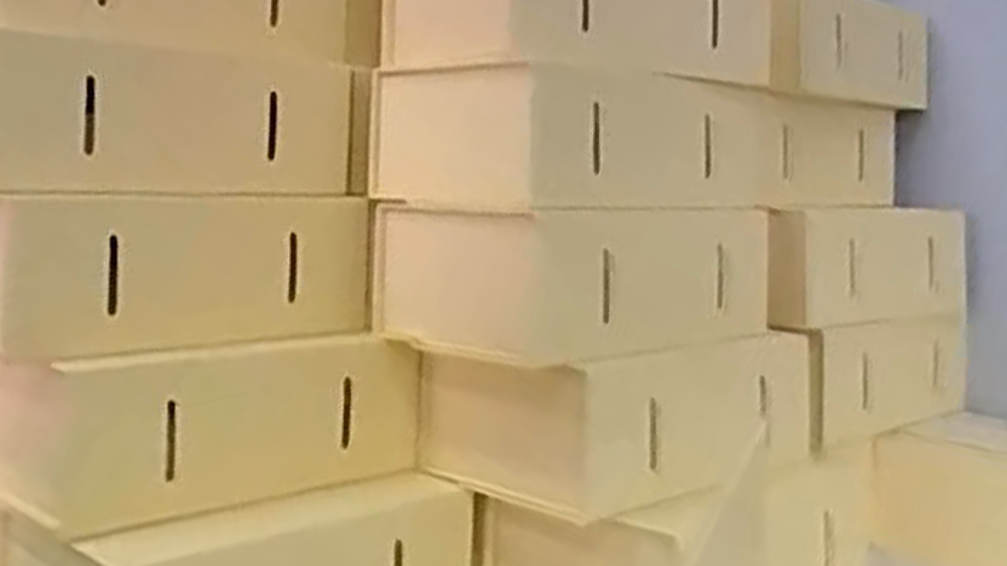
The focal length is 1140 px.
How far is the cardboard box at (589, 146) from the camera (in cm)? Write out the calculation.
Opposite edges: (371, 136), (758, 138)
Real size: about 18.7 cm
Size in the image = sqrt((758 - 371)^2 + (138 - 136)^2) = 387 px
Depth = focal length * real size / size in the image = 1140 * 18.7 / 387 = 55.1 cm
